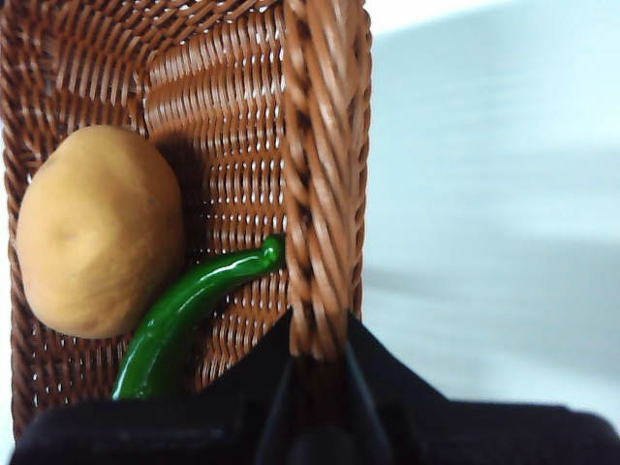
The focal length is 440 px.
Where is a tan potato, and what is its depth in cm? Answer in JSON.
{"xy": [98, 232], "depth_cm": 15.7}
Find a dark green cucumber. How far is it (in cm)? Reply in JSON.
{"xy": [185, 309], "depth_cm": 17.1}
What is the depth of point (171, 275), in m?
0.19
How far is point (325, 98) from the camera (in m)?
0.10
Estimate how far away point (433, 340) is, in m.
0.27
